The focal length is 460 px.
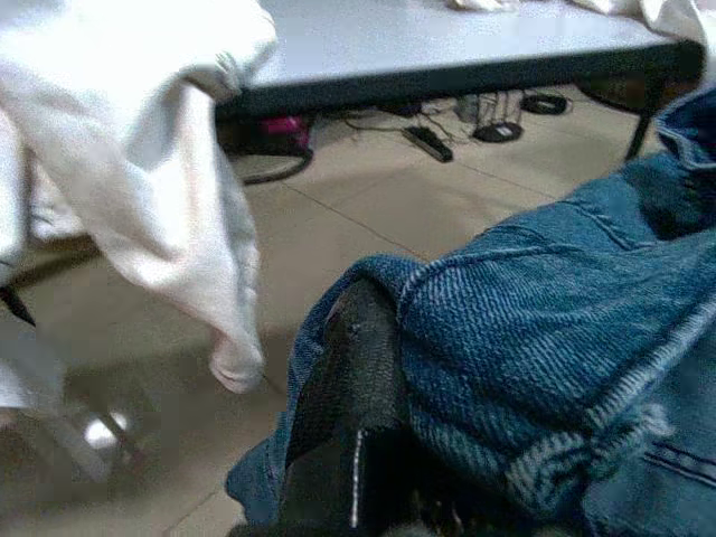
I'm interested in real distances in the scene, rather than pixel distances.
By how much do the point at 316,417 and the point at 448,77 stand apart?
0.957 feet

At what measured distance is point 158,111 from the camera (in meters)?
0.211

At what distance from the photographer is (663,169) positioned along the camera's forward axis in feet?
0.623

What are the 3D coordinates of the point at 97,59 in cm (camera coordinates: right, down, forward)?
(-12.0, -9.5, 20.6)

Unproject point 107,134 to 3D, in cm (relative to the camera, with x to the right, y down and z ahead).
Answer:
(-11.5, -6.1, 20.6)

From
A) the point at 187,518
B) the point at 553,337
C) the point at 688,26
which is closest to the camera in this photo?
the point at 553,337

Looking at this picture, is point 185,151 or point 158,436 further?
point 158,436

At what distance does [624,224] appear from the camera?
0.556 feet

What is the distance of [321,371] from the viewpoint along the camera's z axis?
65mm

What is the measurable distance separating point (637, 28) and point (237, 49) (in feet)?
1.020

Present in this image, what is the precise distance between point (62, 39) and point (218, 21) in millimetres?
126

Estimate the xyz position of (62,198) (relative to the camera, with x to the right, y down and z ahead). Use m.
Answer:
(-0.156, -0.037, 0.236)

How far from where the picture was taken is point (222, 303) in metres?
0.241

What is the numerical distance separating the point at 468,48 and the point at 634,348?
0.321m

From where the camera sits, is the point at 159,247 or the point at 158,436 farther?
the point at 158,436

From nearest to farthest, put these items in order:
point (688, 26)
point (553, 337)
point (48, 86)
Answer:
point (553, 337) < point (48, 86) < point (688, 26)

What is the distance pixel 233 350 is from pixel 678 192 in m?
0.231

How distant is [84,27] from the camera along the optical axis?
21.2 cm

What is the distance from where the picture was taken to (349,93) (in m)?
0.293

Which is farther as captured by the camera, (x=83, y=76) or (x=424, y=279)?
(x=83, y=76)

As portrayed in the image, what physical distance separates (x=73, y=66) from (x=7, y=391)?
0.247 metres

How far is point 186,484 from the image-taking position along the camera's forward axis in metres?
0.828

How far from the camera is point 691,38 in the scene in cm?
31.9
